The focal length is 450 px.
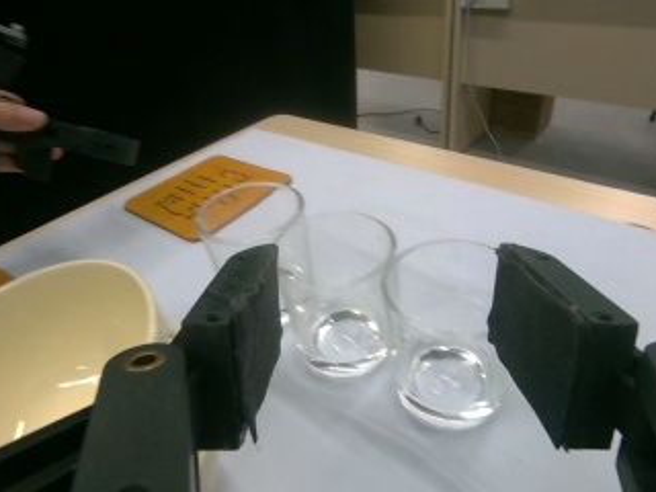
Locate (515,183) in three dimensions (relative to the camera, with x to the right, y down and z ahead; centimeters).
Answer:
(20.7, -6.9, 48.4)

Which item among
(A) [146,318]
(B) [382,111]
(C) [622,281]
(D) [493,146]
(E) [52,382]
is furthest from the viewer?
(B) [382,111]

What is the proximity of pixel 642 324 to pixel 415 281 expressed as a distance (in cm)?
16.7

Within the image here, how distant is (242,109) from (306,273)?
124.8 centimetres

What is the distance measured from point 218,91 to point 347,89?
0.477 metres

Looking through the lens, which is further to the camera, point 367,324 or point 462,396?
point 367,324

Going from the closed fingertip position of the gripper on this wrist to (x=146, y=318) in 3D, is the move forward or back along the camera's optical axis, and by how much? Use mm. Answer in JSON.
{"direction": "forward", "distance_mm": 83}

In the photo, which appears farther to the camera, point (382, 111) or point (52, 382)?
point (382, 111)

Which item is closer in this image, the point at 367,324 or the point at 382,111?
the point at 367,324

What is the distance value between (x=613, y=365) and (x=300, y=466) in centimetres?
21.1

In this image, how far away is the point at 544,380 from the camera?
0.258ft

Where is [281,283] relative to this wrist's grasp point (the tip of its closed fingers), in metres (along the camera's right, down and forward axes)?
(-0.039, 0.014, 0.135)

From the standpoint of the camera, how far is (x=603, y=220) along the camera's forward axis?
0.384 metres

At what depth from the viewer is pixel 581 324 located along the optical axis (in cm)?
6.8

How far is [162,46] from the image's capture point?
1134 millimetres

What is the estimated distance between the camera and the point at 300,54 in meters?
1.544

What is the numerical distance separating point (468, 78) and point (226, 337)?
1834 millimetres

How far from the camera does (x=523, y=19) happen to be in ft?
4.730

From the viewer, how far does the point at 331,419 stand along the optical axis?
26.4cm

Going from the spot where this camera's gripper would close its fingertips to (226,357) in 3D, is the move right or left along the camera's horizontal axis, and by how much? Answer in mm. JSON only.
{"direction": "left", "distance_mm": 30}

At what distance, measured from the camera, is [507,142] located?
6.559 feet

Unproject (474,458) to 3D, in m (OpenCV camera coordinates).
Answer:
(0.078, 0.113, 0.233)

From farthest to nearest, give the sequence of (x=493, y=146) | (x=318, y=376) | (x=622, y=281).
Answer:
1. (x=493, y=146)
2. (x=622, y=281)
3. (x=318, y=376)

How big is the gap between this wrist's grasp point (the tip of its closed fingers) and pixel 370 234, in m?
0.168

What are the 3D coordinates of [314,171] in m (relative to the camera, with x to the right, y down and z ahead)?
(-0.015, -0.087, 0.521)

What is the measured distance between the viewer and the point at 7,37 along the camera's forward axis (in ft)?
1.158

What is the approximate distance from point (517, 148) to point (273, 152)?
5.482ft
